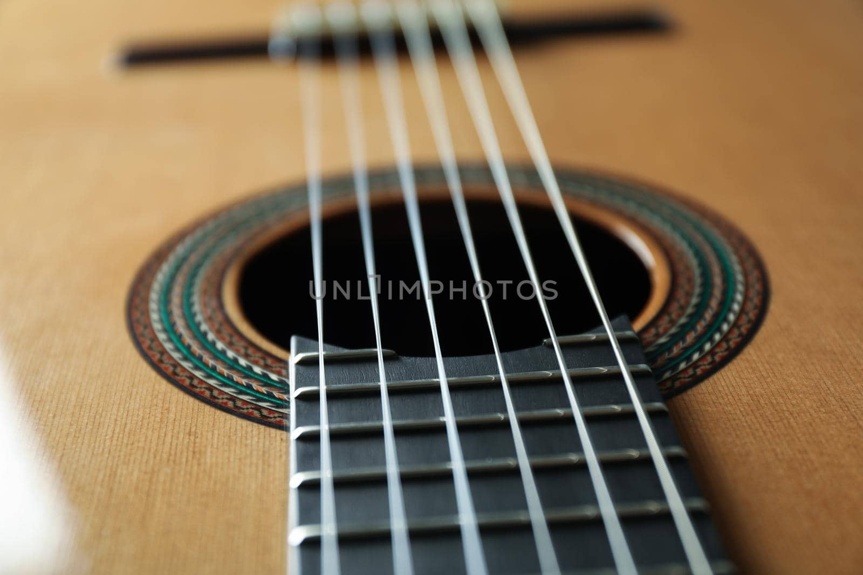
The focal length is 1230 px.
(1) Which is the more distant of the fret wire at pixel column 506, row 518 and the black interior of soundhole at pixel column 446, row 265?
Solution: Of the fret wire at pixel column 506, row 518 and the black interior of soundhole at pixel column 446, row 265, the one with the larger depth is the black interior of soundhole.
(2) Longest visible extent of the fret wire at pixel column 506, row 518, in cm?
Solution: The physical length of the fret wire at pixel column 506, row 518 comes to roughly 6.0 centimetres.
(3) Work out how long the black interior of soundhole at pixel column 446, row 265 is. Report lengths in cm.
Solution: The object referred to as the black interior of soundhole at pixel column 446, row 265 is roughly 8.5 centimetres long.
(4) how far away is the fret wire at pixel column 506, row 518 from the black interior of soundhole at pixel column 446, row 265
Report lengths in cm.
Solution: In the real scene, the black interior of soundhole at pixel column 446, row 265 and the fret wire at pixel column 506, row 518 are separated by 9.8 centimetres, point to point.
